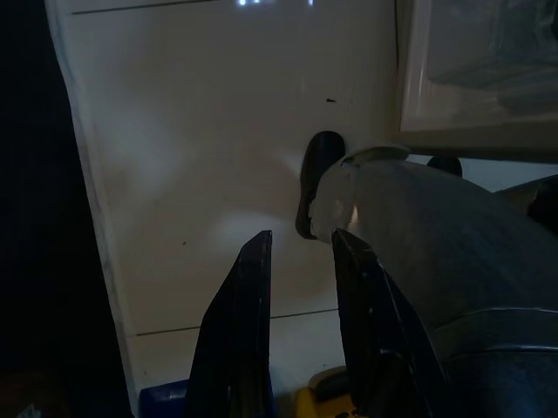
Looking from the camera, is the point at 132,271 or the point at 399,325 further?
the point at 132,271

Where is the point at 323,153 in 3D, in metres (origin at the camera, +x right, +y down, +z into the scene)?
(0.070, -0.093, 0.608)

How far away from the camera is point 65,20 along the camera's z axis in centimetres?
56.6

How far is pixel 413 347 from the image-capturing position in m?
0.07

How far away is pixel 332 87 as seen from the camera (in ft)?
2.00

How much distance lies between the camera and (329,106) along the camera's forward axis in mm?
617

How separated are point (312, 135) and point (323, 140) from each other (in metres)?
0.03

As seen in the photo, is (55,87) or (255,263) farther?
(55,87)

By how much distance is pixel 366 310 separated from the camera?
0.248 feet

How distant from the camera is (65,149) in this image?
60.3cm

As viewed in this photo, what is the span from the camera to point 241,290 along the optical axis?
80 mm

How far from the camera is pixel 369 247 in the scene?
96mm

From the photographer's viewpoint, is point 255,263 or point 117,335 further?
point 117,335

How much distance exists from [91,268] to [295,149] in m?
0.43

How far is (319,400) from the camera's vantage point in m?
0.69

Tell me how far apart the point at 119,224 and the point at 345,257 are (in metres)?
0.62

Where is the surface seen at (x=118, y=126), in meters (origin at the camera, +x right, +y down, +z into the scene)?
(-0.279, -0.139, 0.602)

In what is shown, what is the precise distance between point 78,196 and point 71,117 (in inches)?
5.32

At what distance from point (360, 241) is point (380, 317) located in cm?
3.1

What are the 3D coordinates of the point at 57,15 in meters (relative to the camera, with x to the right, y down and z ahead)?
(-0.359, -0.308, 0.565)

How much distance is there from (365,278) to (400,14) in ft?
2.07
